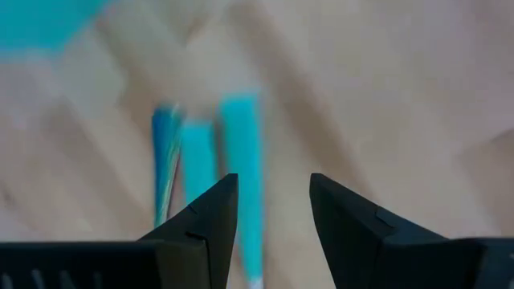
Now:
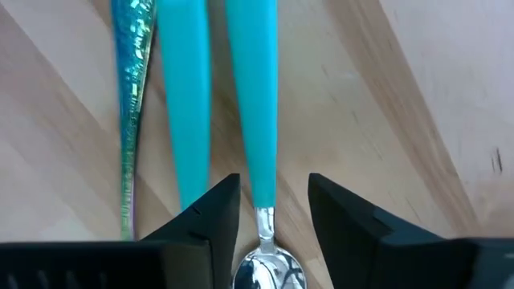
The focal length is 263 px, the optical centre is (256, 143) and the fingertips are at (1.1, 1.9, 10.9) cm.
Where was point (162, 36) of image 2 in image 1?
[184, 161]
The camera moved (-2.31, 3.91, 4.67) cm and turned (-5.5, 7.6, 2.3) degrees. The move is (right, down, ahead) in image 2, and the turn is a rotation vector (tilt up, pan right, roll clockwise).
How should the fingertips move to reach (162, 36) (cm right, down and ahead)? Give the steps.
Match in image 1: (184, 161)
Lens distortion: small
With the camera's turn undone = (184, 161) rotated by (5.5, -7.6, -2.3) degrees = (145, 140)
Shift in y = 140 - 36 = 104 px
Pixels from centre = 140 - 143 = -3 px
Depth = (focal length × move down - pixels from centre × move ahead) / shift = (263 × 3.91 - (-3) × 4.67) / 104 = (1028.33 - (-14.01)) / 104 = 1042.34 / 104 = 10.0 cm
Right of the camera = (x - centre x) × depth / focal length = (162 - 256) × 10.0 / 263 = -3.6 cm
Down from the camera = (y - centre y) × depth / focal length = (36 - 143) × 10.0 / 263 = -4.1 cm
From the fingertips = (right, down, depth) - fingertips = (-3.6, -4.1, 10.0) - (1.1, 1.9, 10.9) = (-4.7, -6.0, -0.9) cm
Is that point where the fingertips would close? no
